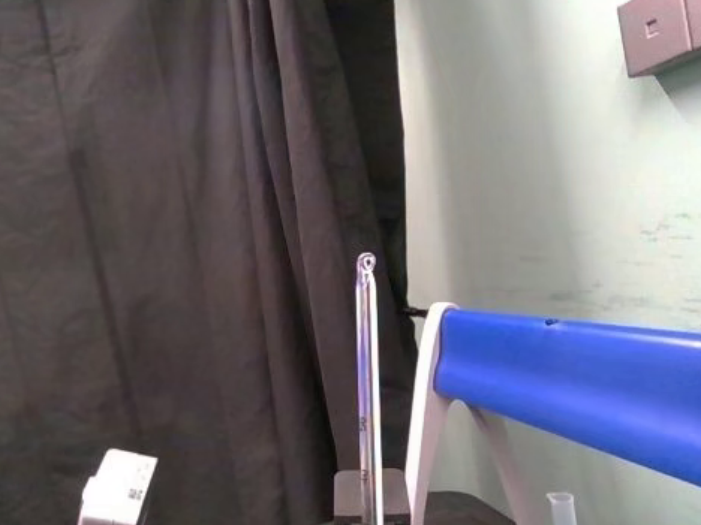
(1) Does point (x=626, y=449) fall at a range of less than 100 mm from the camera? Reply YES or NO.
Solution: NO.
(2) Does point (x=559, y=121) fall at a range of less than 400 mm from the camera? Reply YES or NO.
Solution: NO.
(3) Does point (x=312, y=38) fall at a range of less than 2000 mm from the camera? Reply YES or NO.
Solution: YES.
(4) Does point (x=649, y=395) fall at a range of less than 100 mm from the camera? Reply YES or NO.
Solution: NO.
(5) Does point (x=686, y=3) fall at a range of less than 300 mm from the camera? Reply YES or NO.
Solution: NO.
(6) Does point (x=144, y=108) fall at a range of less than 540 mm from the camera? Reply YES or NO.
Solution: NO.
